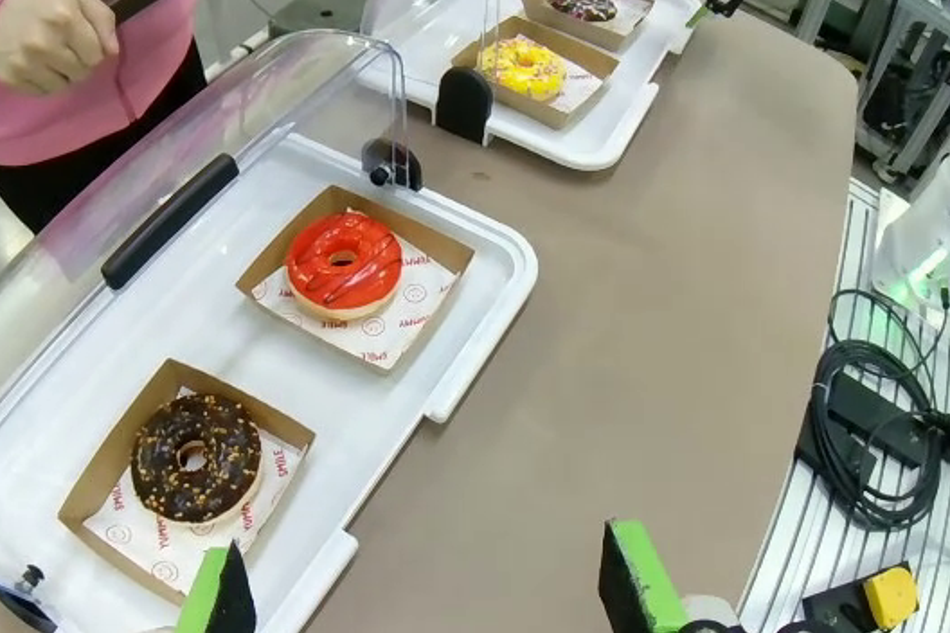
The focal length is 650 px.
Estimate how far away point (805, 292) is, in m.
0.54
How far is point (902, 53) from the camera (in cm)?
198.0
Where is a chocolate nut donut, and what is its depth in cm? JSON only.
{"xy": [198, 446], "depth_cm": 41.8}
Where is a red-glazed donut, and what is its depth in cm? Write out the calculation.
Pixel: (346, 258)
Opposite edges: (286, 266), (402, 266)
Apparent size = 402 - 286 = 116 px
Physical size ~ 8.9 cm
Distance = focal length * physical size / apparent size = 650 * 8.9 / 116 = 49.9 cm
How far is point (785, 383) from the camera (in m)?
0.49
